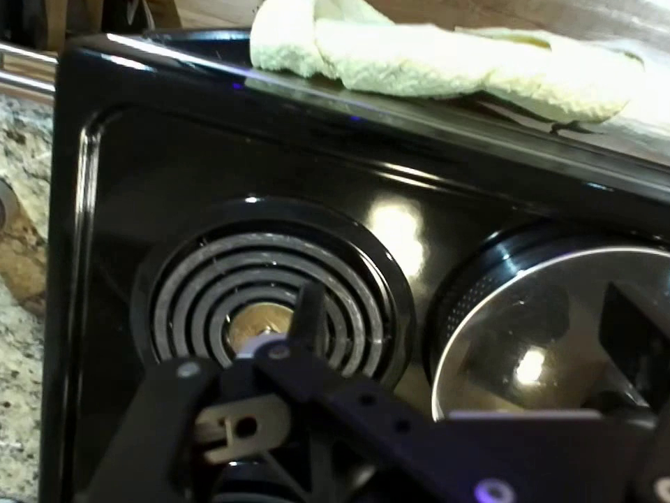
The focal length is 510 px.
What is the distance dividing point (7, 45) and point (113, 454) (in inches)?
23.85

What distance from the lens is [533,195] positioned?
0.301 metres

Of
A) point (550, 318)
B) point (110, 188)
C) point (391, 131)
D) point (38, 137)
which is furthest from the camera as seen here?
point (38, 137)

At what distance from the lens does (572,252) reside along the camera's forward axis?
293 millimetres

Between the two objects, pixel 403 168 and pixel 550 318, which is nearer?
pixel 403 168

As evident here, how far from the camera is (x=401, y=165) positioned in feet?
0.983

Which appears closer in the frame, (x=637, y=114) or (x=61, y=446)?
(x=637, y=114)

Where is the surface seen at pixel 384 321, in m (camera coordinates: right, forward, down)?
(0.033, 0.333, 0.046)

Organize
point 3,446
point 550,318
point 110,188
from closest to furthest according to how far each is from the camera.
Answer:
1. point 110,188
2. point 550,318
3. point 3,446

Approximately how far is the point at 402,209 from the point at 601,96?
0.167 m

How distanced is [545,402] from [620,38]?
1111 millimetres

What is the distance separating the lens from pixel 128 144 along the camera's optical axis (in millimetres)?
304

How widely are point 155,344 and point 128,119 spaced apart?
0.479 feet

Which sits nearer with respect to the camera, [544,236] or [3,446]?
[544,236]

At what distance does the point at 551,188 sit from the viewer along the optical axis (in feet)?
0.981

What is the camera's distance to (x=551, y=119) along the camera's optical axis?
0.373m

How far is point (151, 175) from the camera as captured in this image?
0.310m

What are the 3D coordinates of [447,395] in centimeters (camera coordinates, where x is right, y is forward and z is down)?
(7.7, 34.6, 9.8)

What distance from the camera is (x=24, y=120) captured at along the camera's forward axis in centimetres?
36.0

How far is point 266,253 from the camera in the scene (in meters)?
0.317

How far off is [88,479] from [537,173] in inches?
15.67

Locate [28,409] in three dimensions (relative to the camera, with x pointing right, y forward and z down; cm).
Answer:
(-25.9, 45.5, 13.4)

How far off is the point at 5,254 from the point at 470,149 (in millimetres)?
344
